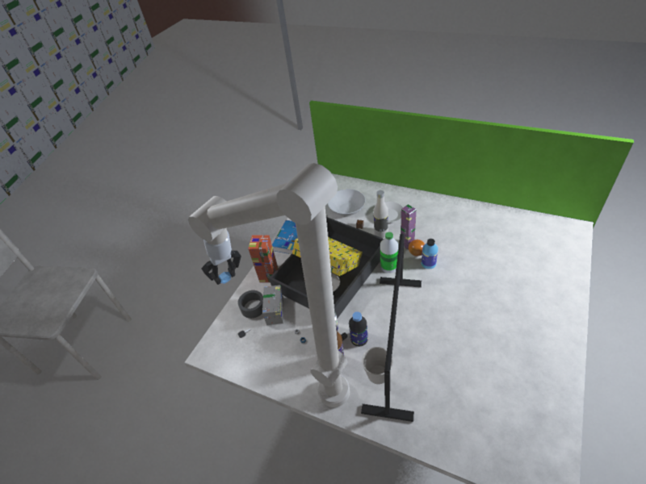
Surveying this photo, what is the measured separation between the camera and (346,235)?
1.87 metres

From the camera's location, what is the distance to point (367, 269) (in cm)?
167.3

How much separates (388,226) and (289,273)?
464 millimetres

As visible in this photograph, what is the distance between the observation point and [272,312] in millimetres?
1554

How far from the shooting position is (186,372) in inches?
92.57

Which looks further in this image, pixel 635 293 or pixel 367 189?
pixel 635 293

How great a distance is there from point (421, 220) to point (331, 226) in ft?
1.31

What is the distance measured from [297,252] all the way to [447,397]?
0.73 meters

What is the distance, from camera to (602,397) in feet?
6.63

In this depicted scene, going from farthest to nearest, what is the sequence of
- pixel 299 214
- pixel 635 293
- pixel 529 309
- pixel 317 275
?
pixel 635 293, pixel 529 309, pixel 317 275, pixel 299 214

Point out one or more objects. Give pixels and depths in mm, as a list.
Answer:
- box (273, 305): 1574 mm
- bowl (347, 202): 2045 mm
- bottle (380, 215): 1767 mm

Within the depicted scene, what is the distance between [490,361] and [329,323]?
0.67 metres

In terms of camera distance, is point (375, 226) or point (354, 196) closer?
point (375, 226)

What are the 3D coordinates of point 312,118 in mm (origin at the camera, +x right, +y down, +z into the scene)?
(-48, -584, 2026)

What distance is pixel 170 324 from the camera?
2588 millimetres

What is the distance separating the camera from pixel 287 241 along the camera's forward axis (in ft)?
6.12

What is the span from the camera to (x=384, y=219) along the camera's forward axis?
1.78 meters

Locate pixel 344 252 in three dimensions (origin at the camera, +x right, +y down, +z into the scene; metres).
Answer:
(0.082, 0.042, 1.646)
